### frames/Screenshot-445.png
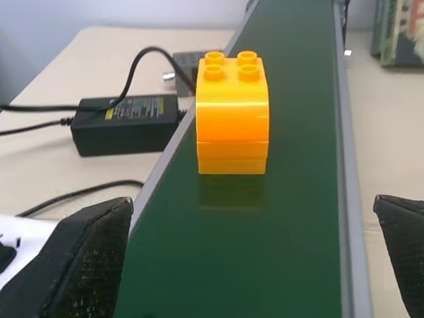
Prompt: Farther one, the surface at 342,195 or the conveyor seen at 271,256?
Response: The surface at 342,195

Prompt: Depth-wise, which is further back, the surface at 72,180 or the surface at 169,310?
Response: The surface at 72,180

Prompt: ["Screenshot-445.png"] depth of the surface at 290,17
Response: ~36.0 cm

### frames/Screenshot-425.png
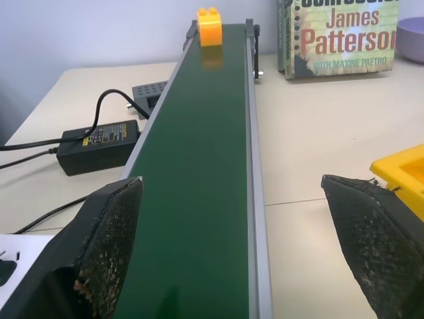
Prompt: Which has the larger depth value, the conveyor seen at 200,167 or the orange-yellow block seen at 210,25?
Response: The orange-yellow block

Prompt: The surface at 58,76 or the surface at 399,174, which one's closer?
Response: The surface at 399,174

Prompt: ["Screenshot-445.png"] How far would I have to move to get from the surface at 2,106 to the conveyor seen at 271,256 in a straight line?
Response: ~28.7 cm

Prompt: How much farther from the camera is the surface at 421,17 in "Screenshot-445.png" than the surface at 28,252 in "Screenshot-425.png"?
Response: 20.3 cm

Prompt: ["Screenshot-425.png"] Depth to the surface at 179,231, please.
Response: ~13.7 cm

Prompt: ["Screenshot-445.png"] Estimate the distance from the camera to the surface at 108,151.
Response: ~30.4 cm

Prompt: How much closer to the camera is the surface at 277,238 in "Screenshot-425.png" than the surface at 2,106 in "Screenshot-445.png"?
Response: 10.2 cm

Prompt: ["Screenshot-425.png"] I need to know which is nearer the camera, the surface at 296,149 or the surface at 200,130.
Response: The surface at 200,130

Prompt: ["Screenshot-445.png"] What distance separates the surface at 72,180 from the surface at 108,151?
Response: ~4.0 cm

